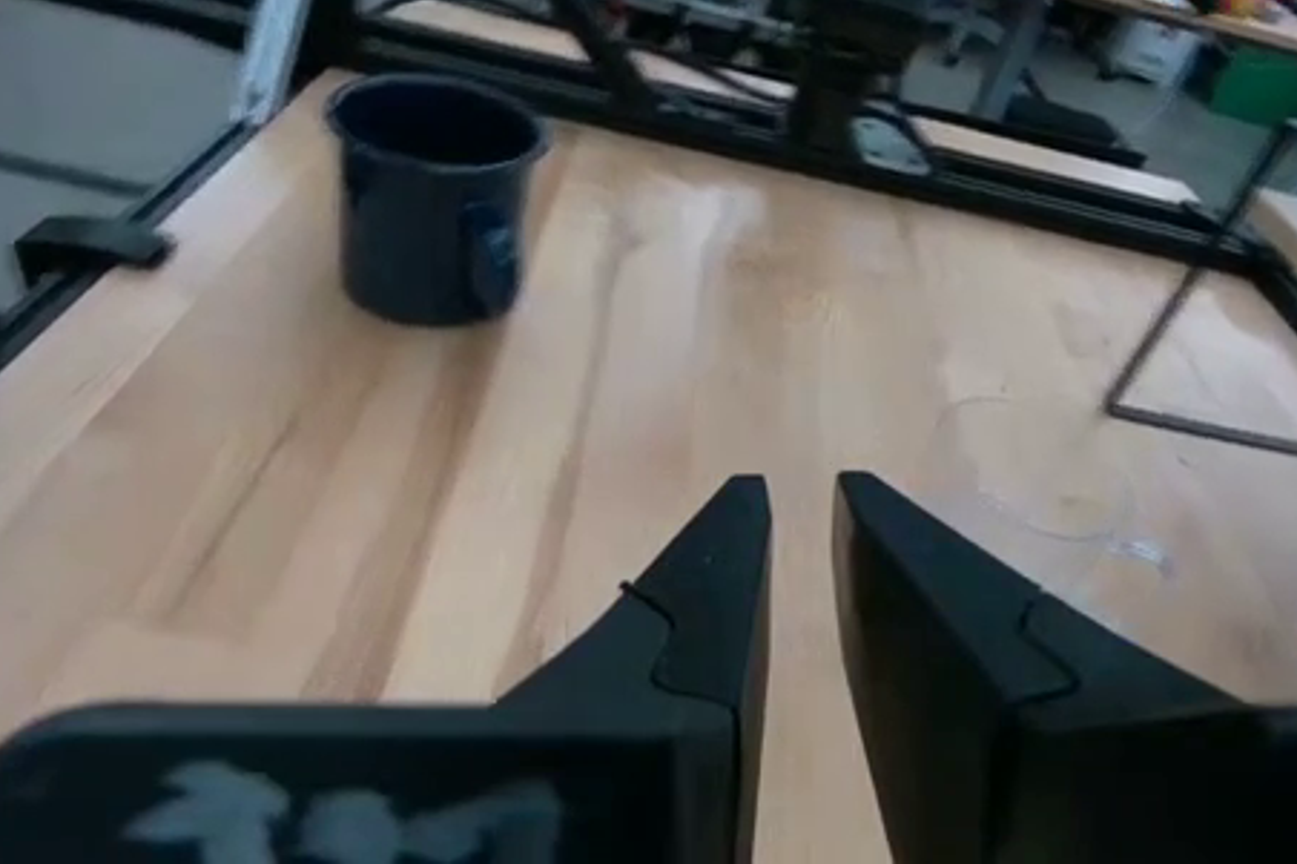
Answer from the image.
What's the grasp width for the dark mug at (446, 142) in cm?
I'd say 8.0 cm.
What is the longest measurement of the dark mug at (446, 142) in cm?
Best guess, 12.6 cm.
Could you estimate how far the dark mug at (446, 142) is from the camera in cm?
I'd say 46.8 cm.
